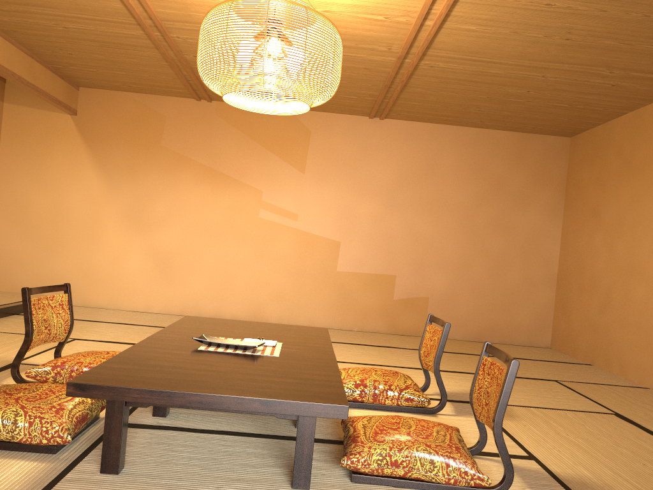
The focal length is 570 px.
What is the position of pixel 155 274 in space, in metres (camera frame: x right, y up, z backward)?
(-1.98, -0.21, -6.52)

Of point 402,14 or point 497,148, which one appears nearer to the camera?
point 402,14

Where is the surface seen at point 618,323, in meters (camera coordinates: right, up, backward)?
(2.74, -0.63, -5.31)

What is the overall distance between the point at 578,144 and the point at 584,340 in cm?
224

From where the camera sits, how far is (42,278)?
21.3 ft

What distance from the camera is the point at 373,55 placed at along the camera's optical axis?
4562mm

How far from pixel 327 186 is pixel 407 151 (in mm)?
1020

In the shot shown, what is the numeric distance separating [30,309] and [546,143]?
5.75m

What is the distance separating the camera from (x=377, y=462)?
86.2 inches

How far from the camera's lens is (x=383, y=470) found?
2.19 meters

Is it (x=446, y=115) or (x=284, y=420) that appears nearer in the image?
(x=284, y=420)

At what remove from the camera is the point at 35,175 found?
6460 millimetres

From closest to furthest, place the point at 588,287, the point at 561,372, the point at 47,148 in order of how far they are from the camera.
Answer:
the point at 561,372 < the point at 588,287 < the point at 47,148

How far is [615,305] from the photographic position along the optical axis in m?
5.39

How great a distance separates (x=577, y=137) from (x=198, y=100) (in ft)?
14.3

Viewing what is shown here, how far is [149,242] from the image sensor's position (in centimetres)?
652

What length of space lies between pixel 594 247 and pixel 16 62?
5880mm

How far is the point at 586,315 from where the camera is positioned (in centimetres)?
593

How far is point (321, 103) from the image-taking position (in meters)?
3.23

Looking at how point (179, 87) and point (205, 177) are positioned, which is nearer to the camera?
point (179, 87)

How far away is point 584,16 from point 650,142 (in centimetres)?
207

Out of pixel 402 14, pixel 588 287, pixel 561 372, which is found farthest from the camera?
pixel 588 287

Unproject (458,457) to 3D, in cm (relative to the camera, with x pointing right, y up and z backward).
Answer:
(52, -80, -224)
